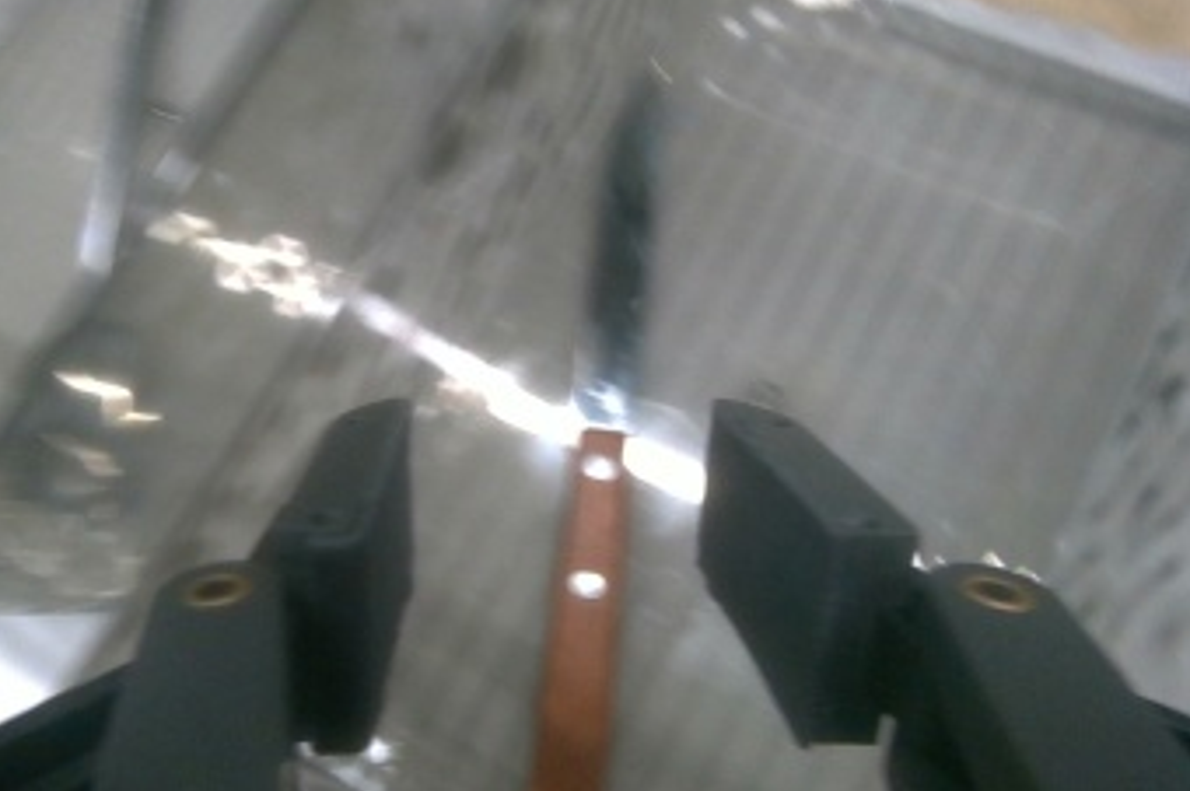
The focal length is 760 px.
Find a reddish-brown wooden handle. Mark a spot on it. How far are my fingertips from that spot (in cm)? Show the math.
Where the fingertips would meet: pixel (549, 450), depth ~ 11.2 cm
Reddish-brown wooden handle: pixel (575, 705), depth ~ 17.3 cm
Forward = object depth - fingertip depth = 17.3 - 11.2 = 6.1 cm
Right of the fingertips ~ 1.1 cm
Down from the fingertips ~ 6.2 cm
Distance = sqrt(forward**2 + right**2 + down**2) = sqrt(6.1**2 + 1.1**2 + 6.2**2) = 8.8 cm
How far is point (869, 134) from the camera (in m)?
0.207
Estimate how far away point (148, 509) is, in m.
0.200
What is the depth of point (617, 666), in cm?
17.8
